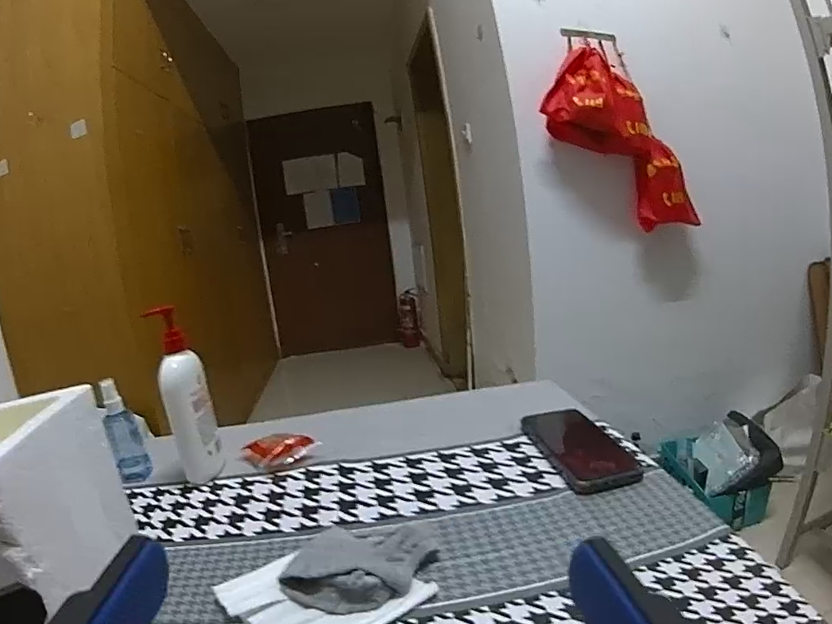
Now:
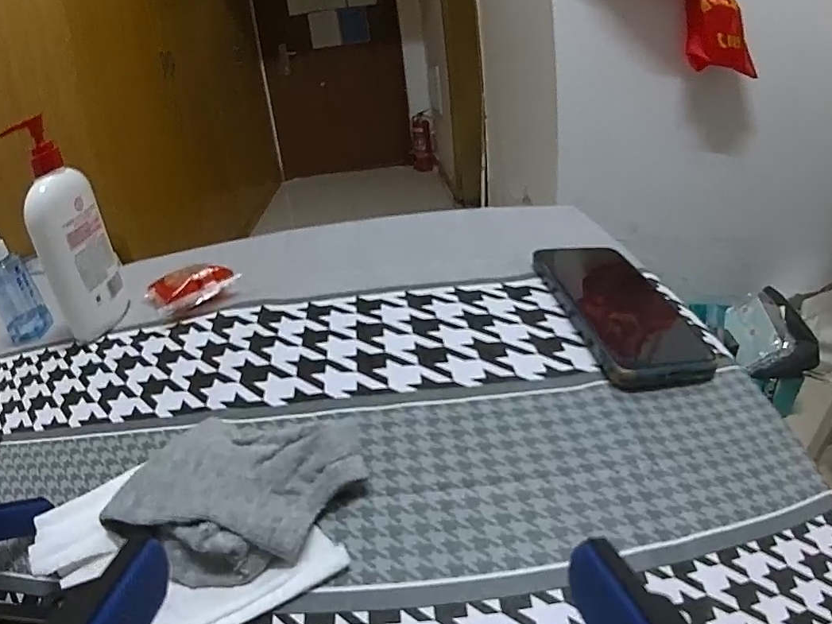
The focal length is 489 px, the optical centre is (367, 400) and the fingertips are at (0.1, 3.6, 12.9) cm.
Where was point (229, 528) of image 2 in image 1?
[371, 572]
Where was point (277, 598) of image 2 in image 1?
[398, 612]
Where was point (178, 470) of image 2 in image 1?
[329, 549]
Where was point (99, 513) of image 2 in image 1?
[277, 575]
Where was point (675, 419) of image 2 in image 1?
[618, 505]
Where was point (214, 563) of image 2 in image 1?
[358, 597]
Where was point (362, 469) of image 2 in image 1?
[437, 545]
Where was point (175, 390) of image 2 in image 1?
[291, 516]
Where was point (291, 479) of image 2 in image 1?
[397, 552]
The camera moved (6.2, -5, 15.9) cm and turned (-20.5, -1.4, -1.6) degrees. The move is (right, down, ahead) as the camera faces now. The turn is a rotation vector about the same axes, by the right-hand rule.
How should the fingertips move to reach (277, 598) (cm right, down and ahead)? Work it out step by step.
In image 1: (398, 612)
Lens distortion: small
Without the rotation = (398, 612) rotated by (20.5, 1.4, 1.6) degrees = (404, 426)
Disparity in y = 426 − 598 = -172 px
Pixels from centre = 426 − 400 = 26 px
Depth = (focal length × move down − pixels from centre × move ahead) / disparity = (489 × (-5) − 26 × 15.9) / (-172) = (-2445 − 413.4) / (-172) = -2858.4 / (-172) = 16.6 cm
Right of the camera ≈ -3.3 cm
Down from the camera ≈ 7.2 cm
From the fingertips = (right, down, depth) − fingertips = (-3.3, 7.2, 16.6) − (0.1, 3.6, 12.9) = (-3.4, 3.6, 3.7) cm
Is that point where the fingertips would close? no
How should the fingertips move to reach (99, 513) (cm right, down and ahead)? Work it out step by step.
In image 1: (277, 575)
Lens distortion: too large to triangulate
Estimated depth ≈ 20.3 cm
Right of the camera ≈ -12.7 cm
Down from the camera ≈ 5.3 cm
From the fingertips = (right, down, depth) − fingertips = (-12.7, 5.3, 20.3) − (0.1, 3.6, 12.9) = (-12.8, 1.7, 7.4) cm
Is that point where the fingertips would close? no
